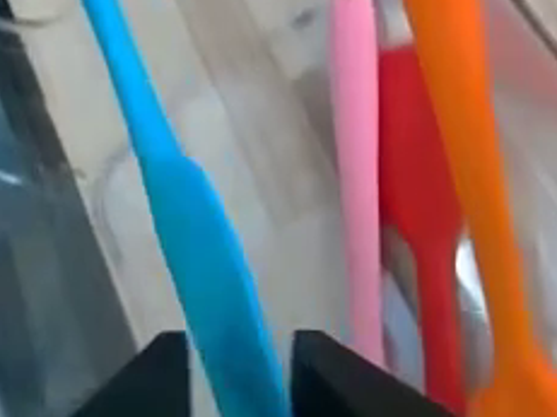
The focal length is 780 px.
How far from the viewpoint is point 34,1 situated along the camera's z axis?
0.321m

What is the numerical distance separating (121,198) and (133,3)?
7.8 cm

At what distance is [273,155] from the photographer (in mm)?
272

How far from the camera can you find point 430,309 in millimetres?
239

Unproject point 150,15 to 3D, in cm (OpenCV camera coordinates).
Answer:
(-5.0, -7.4, 30.0)

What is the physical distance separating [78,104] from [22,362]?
0.338 feet

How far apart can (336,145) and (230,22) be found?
0.071m

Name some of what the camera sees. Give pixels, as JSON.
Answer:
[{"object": "orange utensil", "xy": [452, 124]}]

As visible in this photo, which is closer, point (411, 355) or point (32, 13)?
point (411, 355)

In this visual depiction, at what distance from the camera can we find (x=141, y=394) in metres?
0.081

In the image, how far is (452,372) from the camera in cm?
23.4

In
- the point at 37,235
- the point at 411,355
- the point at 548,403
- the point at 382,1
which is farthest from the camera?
the point at 37,235

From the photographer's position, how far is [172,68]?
29.3cm

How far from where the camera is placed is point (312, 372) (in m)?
0.095

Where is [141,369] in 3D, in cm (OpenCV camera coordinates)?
(-1.6, 1.9, 8.9)

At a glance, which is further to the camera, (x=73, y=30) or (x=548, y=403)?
(x=73, y=30)

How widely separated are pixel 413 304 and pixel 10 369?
156 mm

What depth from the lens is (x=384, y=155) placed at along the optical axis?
0.826ft
